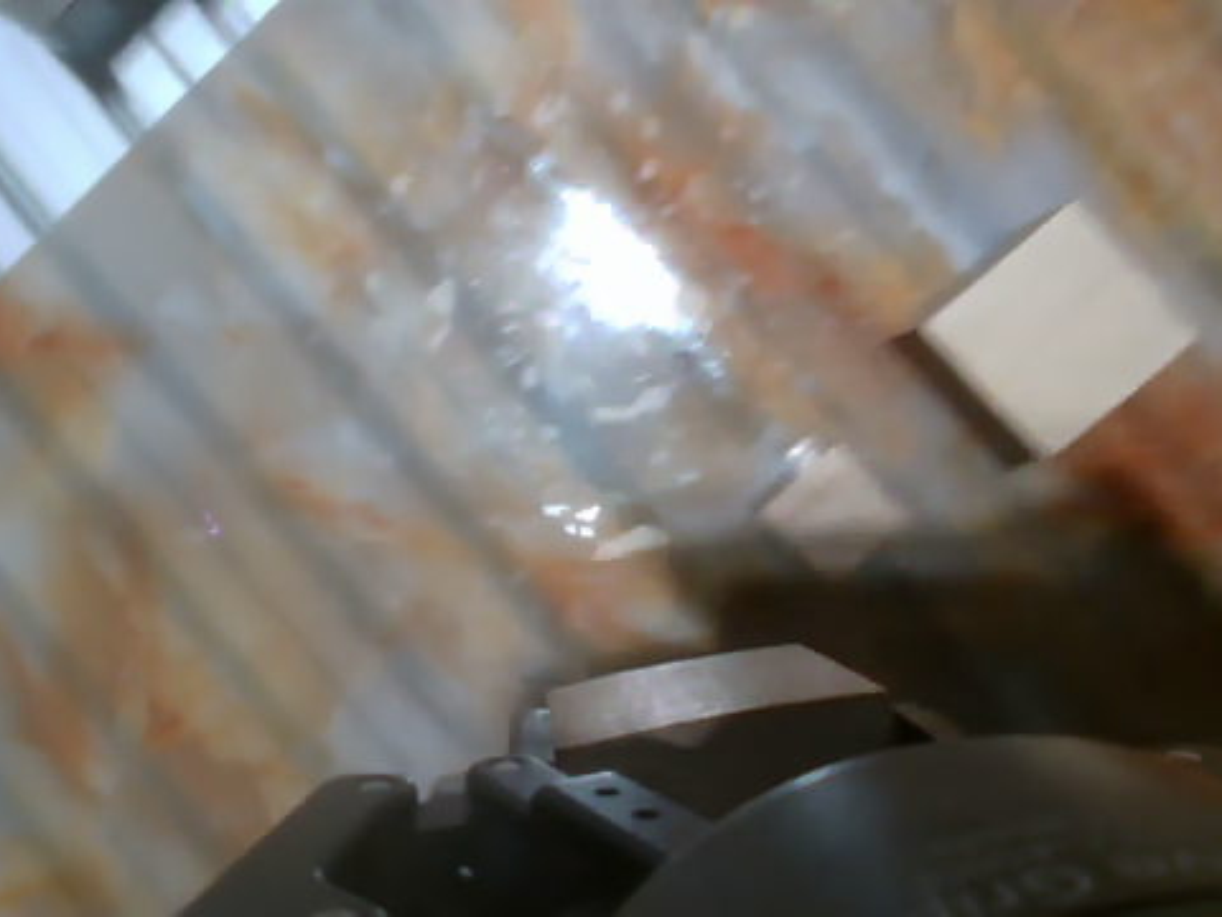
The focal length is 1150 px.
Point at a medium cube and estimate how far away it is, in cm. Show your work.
Location: (1052, 324)
Opposite edges: (984, 394), (1136, 267)
Apparent size = √((1136 − 984)² + (394 − 267)²) = 198 px
Actual size ≈ 5.0 cm
Depth = focal length × actual size ÷ apparent size = 1150 × 5.0 ÷ 198 = 29.0 cm
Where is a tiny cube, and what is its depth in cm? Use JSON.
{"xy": [833, 500], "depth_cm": 32.7}
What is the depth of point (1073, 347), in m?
0.304
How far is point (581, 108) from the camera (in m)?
0.359
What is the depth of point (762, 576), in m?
0.360
